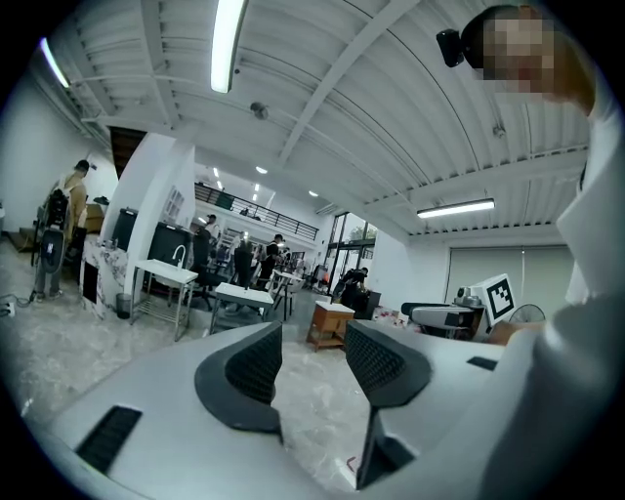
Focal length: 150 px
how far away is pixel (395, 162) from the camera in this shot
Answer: 172.5 cm.
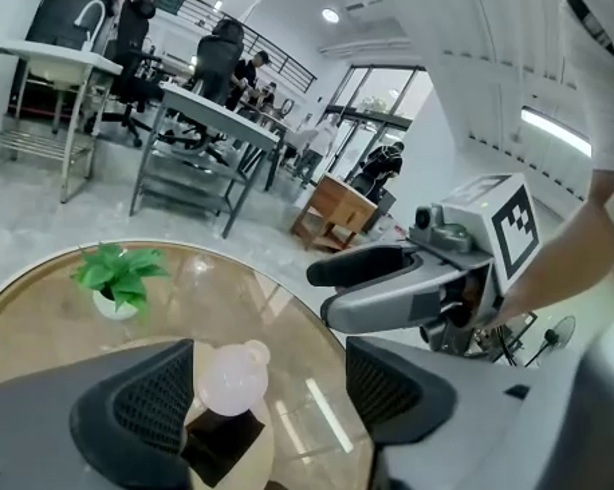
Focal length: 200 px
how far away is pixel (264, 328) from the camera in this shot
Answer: 47.1 cm.
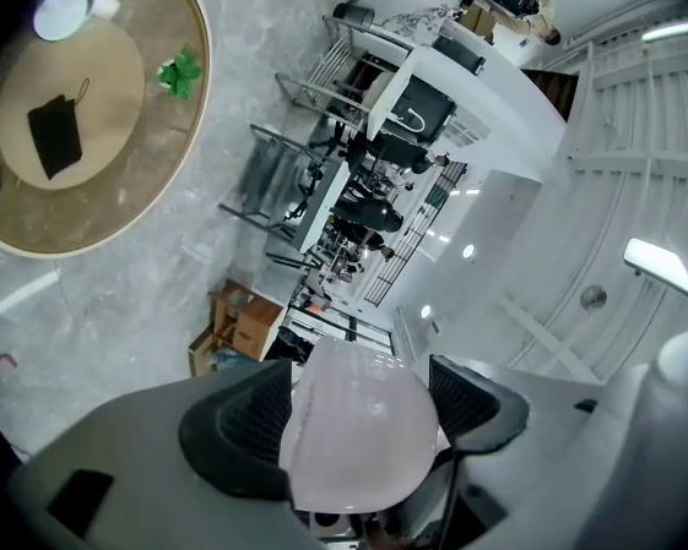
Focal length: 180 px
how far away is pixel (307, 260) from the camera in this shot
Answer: 218.8 cm.
